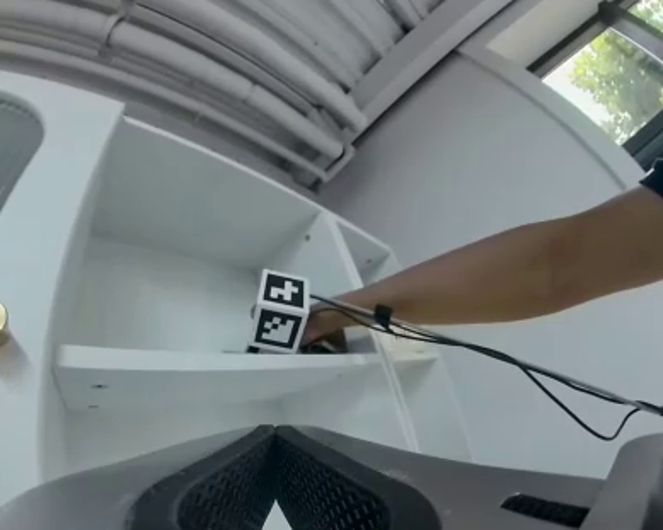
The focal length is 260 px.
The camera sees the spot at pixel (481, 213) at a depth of 0.951 m.
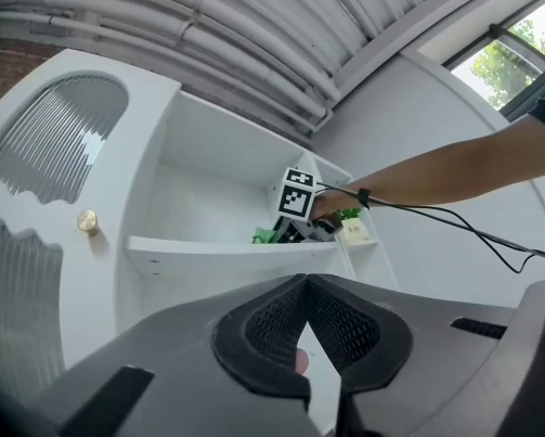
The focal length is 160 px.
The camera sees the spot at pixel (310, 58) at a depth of 0.875 m.
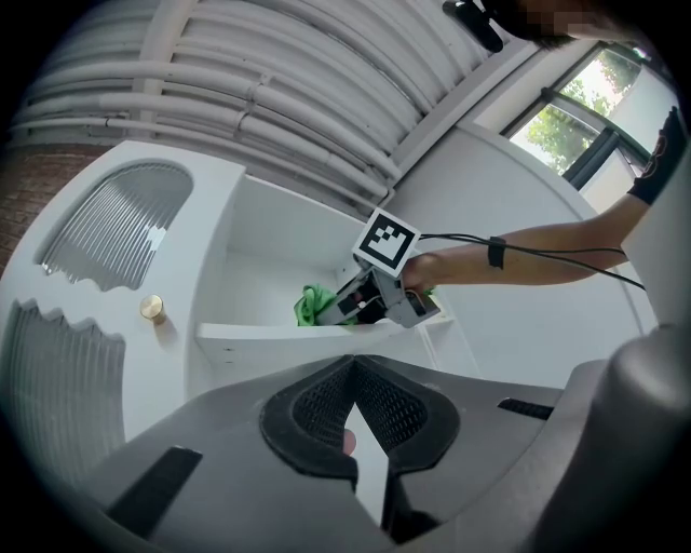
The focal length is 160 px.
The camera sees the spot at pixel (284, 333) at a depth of 0.176 m.
